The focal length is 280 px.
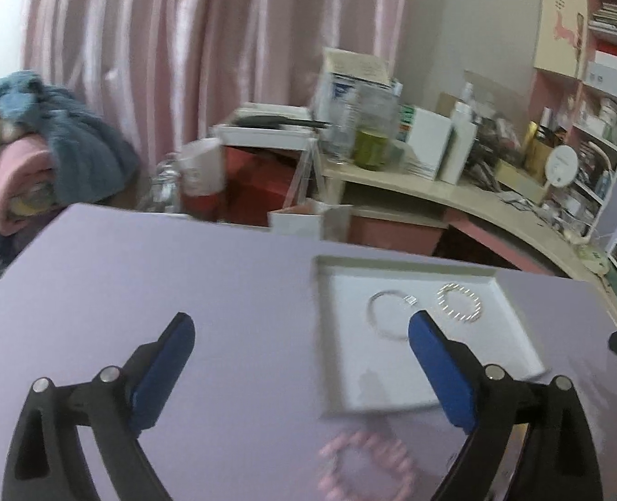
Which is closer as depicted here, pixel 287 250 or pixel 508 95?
pixel 287 250

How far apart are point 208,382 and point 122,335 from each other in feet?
0.340

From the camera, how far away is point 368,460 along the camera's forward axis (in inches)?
7.02

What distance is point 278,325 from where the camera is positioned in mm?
278

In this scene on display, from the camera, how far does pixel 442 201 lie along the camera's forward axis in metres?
0.656

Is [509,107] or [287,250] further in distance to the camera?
[509,107]

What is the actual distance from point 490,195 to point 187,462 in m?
0.981

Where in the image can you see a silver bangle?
(388, 315)

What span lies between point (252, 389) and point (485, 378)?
0.200 m

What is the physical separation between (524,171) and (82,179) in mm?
1580

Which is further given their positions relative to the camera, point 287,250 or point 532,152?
point 532,152

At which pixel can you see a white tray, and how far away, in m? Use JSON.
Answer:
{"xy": [349, 376], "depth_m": 0.241}

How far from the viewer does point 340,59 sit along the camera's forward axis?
642 millimetres

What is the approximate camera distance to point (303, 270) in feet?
1.144

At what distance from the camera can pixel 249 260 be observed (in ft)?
1.141

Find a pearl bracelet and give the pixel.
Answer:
(459, 303)

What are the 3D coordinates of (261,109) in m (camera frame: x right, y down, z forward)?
(-0.148, -0.444, 0.795)

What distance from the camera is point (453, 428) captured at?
0.201 meters

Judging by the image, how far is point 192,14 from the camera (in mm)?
571

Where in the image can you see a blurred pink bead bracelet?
(365, 472)

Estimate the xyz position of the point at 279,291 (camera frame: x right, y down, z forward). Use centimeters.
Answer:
(-3.3, 4.7, 31.6)
